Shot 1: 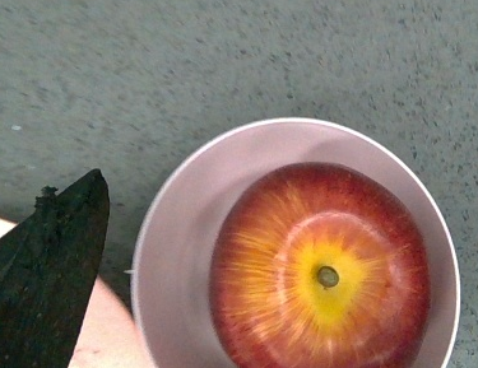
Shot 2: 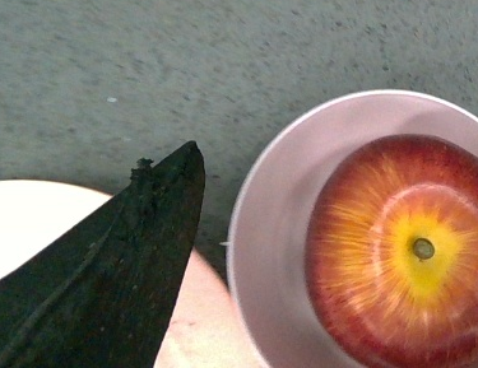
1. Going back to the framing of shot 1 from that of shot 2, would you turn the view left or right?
Right
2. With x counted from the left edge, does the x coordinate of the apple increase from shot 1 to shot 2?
Yes
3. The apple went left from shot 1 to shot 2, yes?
No
